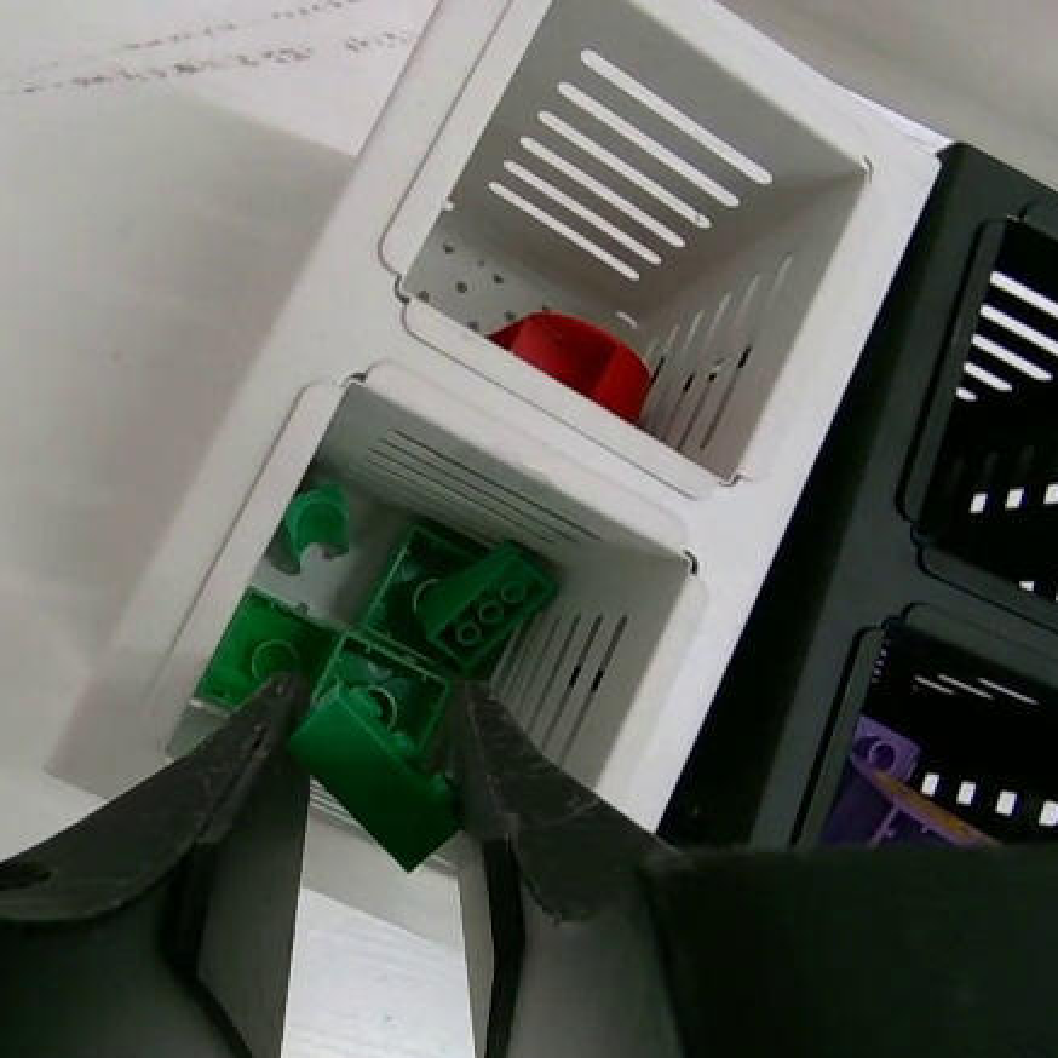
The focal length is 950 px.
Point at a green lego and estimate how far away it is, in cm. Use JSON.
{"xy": [366, 763], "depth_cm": 12.3}
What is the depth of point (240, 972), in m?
0.093
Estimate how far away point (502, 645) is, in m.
0.256
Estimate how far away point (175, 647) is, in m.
0.161
